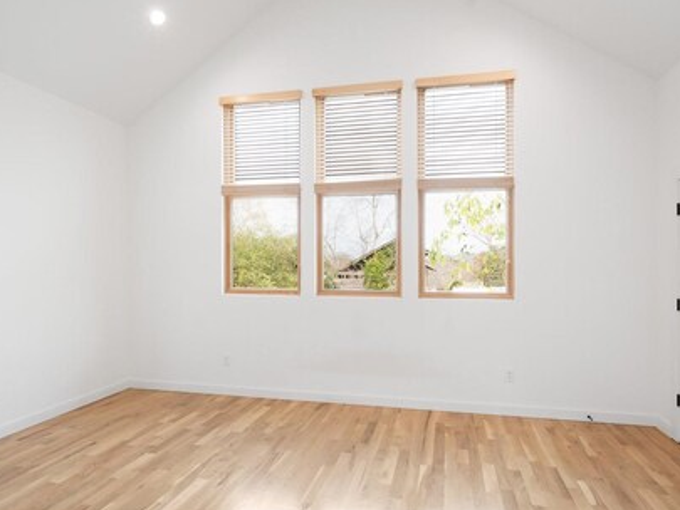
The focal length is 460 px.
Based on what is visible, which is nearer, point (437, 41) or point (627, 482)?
point (627, 482)

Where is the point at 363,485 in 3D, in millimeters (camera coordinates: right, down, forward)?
(160, 1569, 3104)

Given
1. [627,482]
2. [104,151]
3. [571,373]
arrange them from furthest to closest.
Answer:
[104,151] > [571,373] > [627,482]

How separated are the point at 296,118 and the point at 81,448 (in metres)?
3.84

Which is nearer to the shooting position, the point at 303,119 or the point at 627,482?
the point at 627,482

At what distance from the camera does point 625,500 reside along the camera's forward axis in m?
2.91

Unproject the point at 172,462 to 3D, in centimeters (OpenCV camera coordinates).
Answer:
(-128, 159, 349)

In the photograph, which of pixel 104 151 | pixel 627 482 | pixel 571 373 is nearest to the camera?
pixel 627 482

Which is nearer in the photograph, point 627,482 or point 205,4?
point 627,482

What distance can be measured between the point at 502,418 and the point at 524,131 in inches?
112

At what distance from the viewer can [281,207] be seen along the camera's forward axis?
5.30m

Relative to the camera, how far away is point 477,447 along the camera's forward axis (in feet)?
12.4

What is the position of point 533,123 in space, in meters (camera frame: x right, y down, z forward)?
(1.91, -1.30, 4.56)

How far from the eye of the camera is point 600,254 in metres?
4.41

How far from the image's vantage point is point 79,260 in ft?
16.3

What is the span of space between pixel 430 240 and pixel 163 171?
10.7 ft

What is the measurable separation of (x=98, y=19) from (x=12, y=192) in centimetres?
176

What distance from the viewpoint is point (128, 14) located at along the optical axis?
4.30m

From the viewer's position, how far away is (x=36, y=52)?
4101 millimetres

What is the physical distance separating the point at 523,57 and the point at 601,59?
0.71 m

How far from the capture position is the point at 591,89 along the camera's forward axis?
4443 millimetres

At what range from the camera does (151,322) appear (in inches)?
217

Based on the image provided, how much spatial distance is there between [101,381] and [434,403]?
12.1ft
